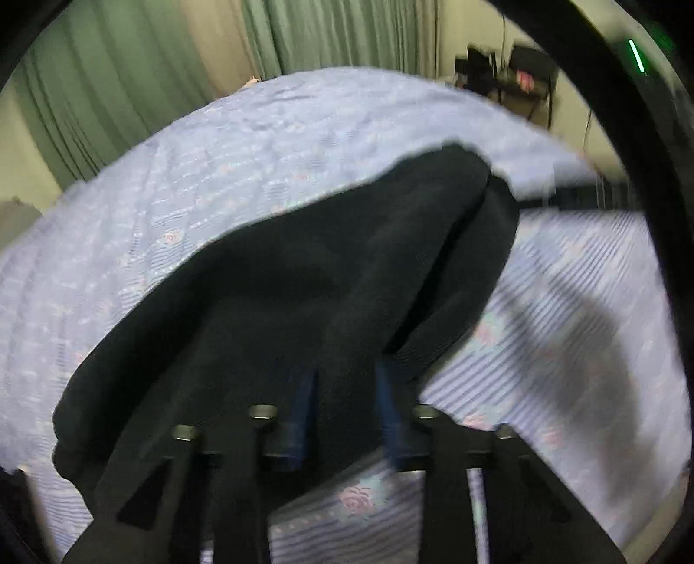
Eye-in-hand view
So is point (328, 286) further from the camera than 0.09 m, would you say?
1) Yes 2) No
1
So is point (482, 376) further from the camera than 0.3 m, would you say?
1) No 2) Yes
1
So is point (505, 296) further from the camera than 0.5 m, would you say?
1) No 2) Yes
1
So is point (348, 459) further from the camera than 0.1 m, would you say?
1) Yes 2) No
1
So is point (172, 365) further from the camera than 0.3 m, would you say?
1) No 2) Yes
1
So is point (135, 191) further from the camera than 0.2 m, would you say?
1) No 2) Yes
2
